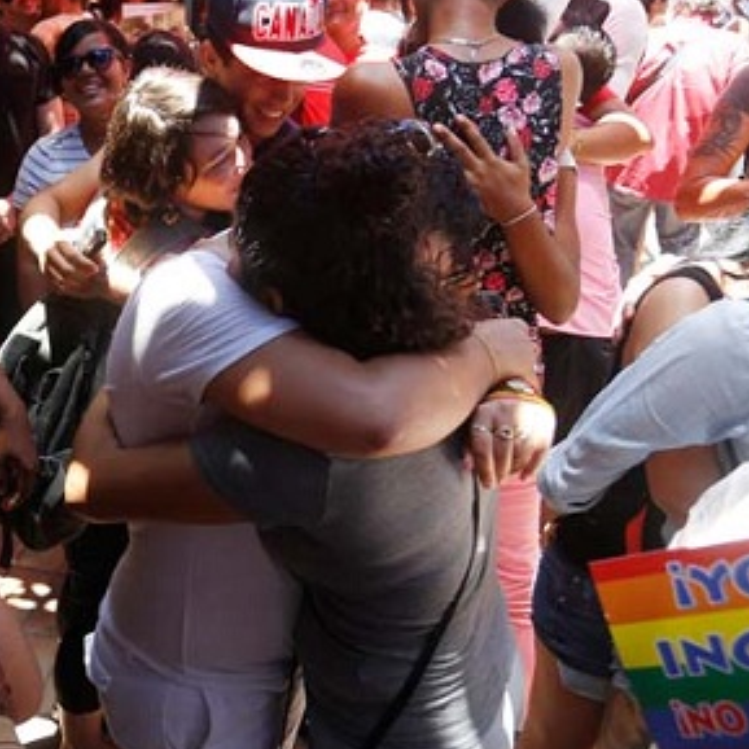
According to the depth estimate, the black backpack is 1.7 meters from the camera.
